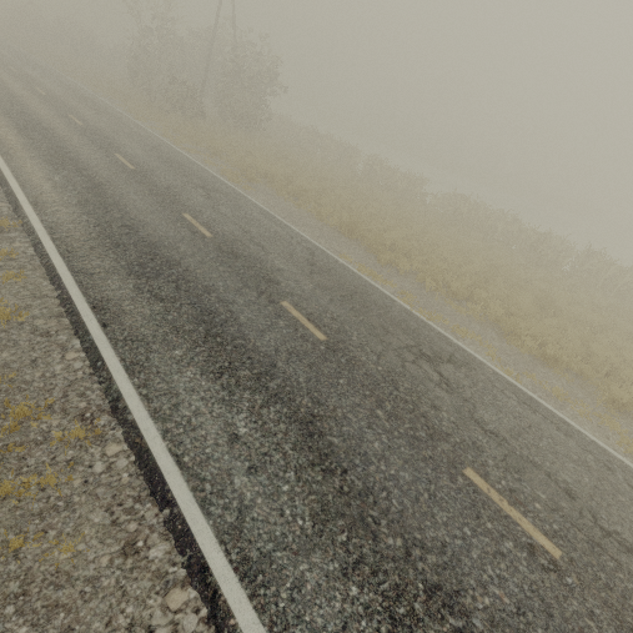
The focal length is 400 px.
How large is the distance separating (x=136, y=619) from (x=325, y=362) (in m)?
4.41

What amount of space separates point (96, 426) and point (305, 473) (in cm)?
279

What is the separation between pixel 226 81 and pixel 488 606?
31737mm

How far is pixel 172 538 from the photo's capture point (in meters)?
4.60

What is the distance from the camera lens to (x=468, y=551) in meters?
5.04

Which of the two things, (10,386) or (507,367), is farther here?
(507,367)

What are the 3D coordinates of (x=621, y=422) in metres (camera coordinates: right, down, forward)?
(7.10, 2.45, 9.01)

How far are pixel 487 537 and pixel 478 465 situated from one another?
1.22 metres

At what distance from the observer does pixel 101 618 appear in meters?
3.95

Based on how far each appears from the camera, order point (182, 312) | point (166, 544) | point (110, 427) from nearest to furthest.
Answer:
1. point (166, 544)
2. point (110, 427)
3. point (182, 312)

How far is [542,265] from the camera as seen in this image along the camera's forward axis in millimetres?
19540

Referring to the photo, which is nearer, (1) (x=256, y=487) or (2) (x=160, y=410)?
(1) (x=256, y=487)

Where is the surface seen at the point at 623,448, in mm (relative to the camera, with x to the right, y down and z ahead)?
(6432, 2744, 8129)

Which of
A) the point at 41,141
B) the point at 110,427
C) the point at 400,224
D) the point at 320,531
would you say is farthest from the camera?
the point at 400,224

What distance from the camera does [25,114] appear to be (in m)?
16.7

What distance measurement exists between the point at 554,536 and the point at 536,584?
3.07 feet

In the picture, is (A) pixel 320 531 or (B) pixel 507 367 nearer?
(A) pixel 320 531

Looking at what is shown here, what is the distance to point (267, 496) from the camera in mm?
5087

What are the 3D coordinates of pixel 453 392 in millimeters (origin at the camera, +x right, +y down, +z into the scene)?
(2724, 1473, 7817)

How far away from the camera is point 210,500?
194 inches

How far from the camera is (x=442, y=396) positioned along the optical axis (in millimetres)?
7605

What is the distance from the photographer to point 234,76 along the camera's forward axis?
27218 mm
